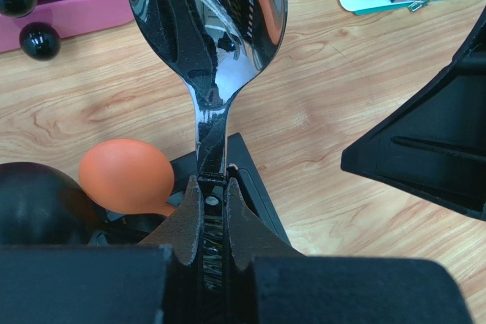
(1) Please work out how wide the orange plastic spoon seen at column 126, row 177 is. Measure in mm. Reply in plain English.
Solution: The width across the orange plastic spoon seen at column 126, row 177 works out to 42 millimetres.
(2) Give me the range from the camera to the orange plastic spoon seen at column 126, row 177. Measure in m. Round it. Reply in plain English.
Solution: Relative to the camera, the orange plastic spoon seen at column 126, row 177 sits at a depth of 0.14 metres.
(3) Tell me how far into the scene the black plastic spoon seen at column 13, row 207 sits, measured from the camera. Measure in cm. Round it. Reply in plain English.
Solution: In camera coordinates, the black plastic spoon seen at column 13, row 207 has a depth of 13 centimetres.
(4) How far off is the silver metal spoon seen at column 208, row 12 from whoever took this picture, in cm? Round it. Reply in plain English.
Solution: The camera sees the silver metal spoon seen at column 208, row 12 at a depth of 12 centimetres.
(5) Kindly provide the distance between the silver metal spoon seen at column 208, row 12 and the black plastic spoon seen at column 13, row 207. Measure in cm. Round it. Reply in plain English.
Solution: distance from the silver metal spoon seen at column 208, row 12 to the black plastic spoon seen at column 13, row 207 is roughly 10 centimetres
